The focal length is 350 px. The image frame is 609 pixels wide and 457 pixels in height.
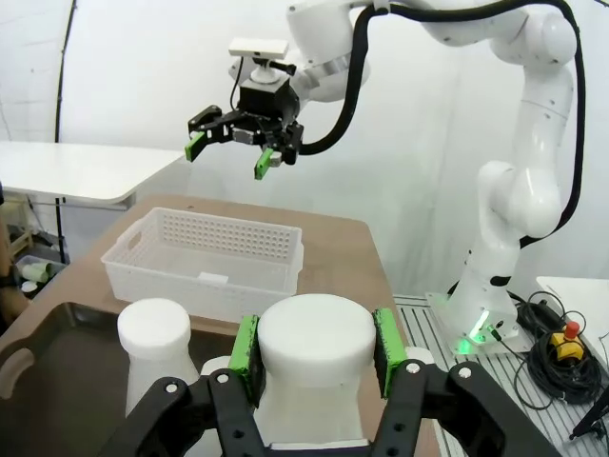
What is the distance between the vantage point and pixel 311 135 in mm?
1410

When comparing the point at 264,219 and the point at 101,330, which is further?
the point at 264,219

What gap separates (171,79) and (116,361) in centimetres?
131.0

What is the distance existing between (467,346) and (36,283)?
6.512 ft

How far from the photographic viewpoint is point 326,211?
62.76 inches

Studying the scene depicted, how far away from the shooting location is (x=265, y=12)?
120.1 centimetres

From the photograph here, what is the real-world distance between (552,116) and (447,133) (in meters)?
0.961

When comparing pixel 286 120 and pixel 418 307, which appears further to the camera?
pixel 418 307

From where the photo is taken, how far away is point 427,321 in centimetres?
77.7

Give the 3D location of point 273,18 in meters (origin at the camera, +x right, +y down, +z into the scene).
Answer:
(-0.124, -0.873, 1.212)

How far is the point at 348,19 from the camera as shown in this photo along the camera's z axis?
1.474 ft

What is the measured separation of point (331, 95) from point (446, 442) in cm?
60.5

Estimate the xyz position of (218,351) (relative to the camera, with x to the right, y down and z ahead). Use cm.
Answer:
(-10.8, 14.9, 40.8)

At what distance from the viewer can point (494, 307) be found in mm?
693

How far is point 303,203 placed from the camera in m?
1.578

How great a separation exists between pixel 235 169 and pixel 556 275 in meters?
1.812

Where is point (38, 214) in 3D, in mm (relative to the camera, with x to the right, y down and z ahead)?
(-1793, -125, 1836)

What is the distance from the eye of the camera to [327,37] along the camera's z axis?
1.477ft

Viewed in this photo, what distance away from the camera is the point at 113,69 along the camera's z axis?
128.9 cm

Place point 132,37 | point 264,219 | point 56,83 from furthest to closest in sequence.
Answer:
point 56,83 → point 132,37 → point 264,219

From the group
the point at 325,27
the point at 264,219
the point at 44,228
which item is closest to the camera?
the point at 325,27

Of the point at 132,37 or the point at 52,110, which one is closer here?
the point at 132,37

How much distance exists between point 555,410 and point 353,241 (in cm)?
61.7
